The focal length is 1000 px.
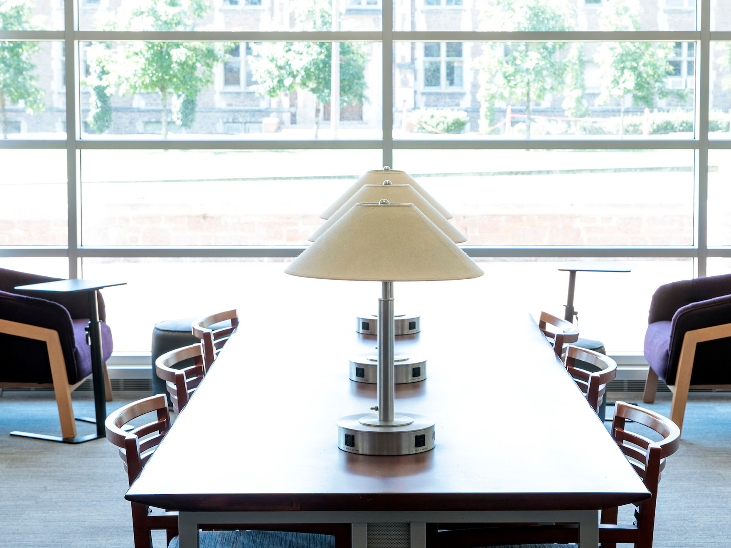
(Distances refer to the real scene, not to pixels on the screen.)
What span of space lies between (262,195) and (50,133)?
4.56 feet

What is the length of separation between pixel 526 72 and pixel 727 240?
169 centimetres

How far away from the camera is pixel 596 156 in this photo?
6.35 meters

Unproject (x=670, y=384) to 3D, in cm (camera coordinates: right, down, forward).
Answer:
(167, 61, 544)

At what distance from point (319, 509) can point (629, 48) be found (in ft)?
16.1

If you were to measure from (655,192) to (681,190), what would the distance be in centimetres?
17

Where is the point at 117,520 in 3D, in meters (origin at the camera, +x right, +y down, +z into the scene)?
(-1.03, 1.03, 4.22)

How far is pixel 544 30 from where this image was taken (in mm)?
6256

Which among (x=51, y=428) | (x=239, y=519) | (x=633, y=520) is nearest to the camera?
(x=239, y=519)

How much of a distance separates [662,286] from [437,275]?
167 inches

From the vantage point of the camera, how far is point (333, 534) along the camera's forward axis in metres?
2.60

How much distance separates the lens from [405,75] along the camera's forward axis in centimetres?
634

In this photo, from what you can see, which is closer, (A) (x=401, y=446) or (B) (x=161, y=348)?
(A) (x=401, y=446)

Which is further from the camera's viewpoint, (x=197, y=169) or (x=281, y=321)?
(x=197, y=169)

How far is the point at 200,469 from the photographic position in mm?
2307

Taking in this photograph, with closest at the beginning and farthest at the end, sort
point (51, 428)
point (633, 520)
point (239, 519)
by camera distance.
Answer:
point (239, 519), point (633, 520), point (51, 428)

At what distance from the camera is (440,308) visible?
4751 millimetres

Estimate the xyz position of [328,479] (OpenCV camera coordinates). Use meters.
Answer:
(-0.08, 0.46, 2.23)

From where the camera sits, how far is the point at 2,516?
4.28m

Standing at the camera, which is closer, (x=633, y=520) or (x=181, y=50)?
(x=633, y=520)

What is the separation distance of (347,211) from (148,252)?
14.0 feet

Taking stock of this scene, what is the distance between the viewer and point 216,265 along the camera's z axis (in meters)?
6.50

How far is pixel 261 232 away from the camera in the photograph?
6.45 meters
